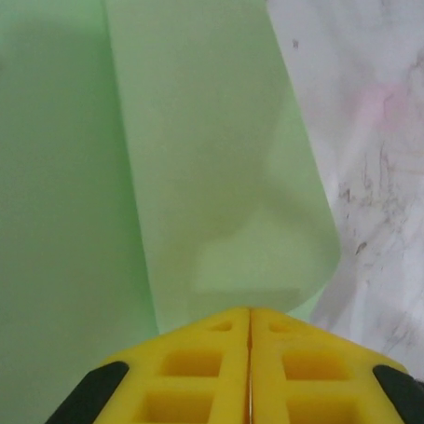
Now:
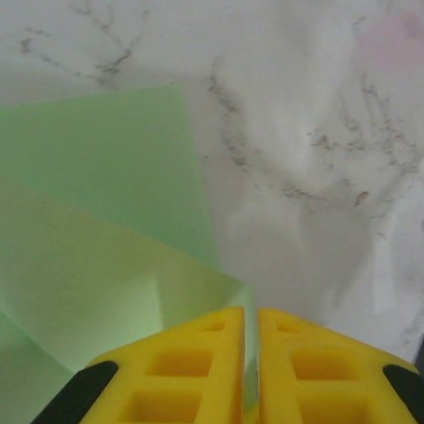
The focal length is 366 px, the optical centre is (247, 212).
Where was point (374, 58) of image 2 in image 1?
[392, 130]
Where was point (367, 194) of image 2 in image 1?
[365, 244]
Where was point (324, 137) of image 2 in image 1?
[348, 190]
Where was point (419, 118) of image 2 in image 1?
[410, 187]
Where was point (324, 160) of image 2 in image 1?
[344, 210]
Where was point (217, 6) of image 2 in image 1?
[304, 67]
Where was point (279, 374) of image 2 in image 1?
on the gripper
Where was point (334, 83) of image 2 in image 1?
[363, 146]
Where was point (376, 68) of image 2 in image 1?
[392, 139]
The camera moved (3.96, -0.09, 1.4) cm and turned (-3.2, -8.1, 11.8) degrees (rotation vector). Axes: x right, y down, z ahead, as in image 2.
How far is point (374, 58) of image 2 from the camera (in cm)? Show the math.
Match in image 1: (392, 130)
Lens distortion: small
Without the rotation = (392, 130) rotated by (3.2, 8.1, -11.8) degrees = (434, 66)
Parallax in x = 434 - 374 = 60 px
Pixels from centre = 434 - 247 = 187 px
Depth = (focal length * move right - pixels from centre * move ahead) / parallax = (366 * 3.96 - 187 * 1.4) / 60 = (1449.36 - 261.8) / 60 = 1187.56 / 60 = 19.8 cm
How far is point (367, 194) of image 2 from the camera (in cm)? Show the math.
Match in image 1: (365, 244)
Lens distortion: small
Without the rotation = (365, 244) rotated by (3.2, 8.1, -11.8) degrees = (427, 193)
Parallax in x = 427 - 367 = 60 px
Pixels from centre = 427 - 247 = 180 px
Depth = (focal length * move right - pixels from centre * move ahead) / parallax = (366 * 3.96 - 180 * 1.4) / 60 = (1449.36 - 252) / 60 = 1197.36 / 60 = 20.0 cm
